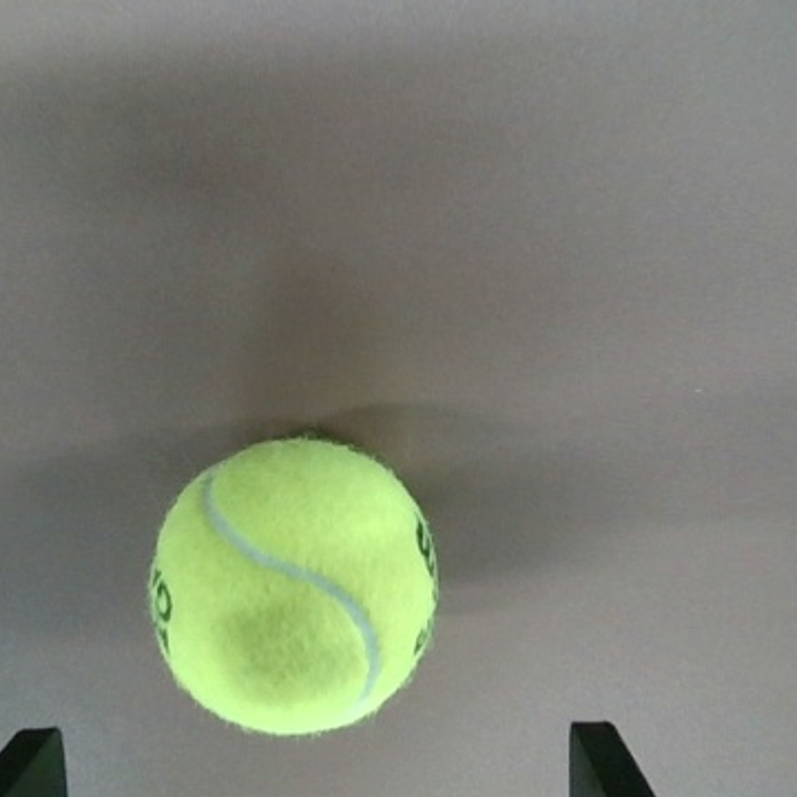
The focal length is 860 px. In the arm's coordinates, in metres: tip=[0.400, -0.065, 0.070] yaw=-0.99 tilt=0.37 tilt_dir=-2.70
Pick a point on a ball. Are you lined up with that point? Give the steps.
Ball: pixel (295, 585)
Going straight down, the gripper lands at: (326, 680)
Error right in the image ≈ -0.005 m
Error up in the image ≈ 0.019 m
Image right, in the arm's axes = (cos(yaw), sin(yaw)) = (cos(-0.99), sin(-0.99)) = (0.549, -0.836)
Image up, in the arm's axes = (-sin(yaw), cos(yaw)) = (0.836, 0.549)
Move = error right × image right + error up × image up = -0.005 × (0.549, -0.836) + 0.019 × (0.836, 0.549) = (0.013, 0.015) m
Target = tip + move = (0.400, -0.065) + (0.013, 0.015) = (0.413, -0.050) m
Distance to move = √(0.013² + 0.015²) = 0.01985 m
Lined up (within 0.02 m)? 0.01985 < 0.02, so yes
